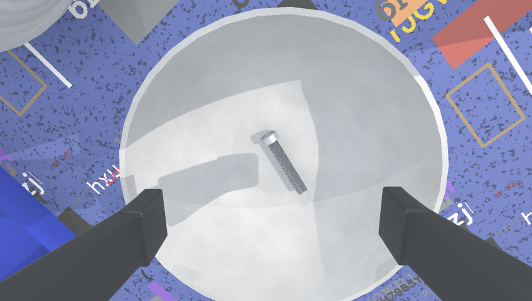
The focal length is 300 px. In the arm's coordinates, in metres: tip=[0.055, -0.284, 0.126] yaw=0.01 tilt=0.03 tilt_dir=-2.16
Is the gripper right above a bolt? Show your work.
Bolt: at (283, 160)
Going straight down, the gripper lands at: (273, 157)
Offset right in the image ≈ 0.008 m
Offset up in the image ≈ 0.001 m
Image right, in the arm's axes = (cos(yaw), sin(yaw)) = (cos(0.01), sin(0.01)) = (1.000, 0.010)
Image up, in the arm's axes = (-sin(yaw), cos(yaw)) = (-0.010, 1.000)
Move = offset right * image right + offset up * image up = 0.008 * (1.000, 0.010) + 0.001 * (-0.010, 1.000) = (0.008, 0.001) m
New position = tip + move = (0.055, -0.284) + (0.008, 0.001) = (0.063, -0.283) m
Length of the move = sqrt(0.008^2 + 0.001^2) = 0.008 m
Lined up (within 0.02 m)? 0.008 < 0.02, so yes
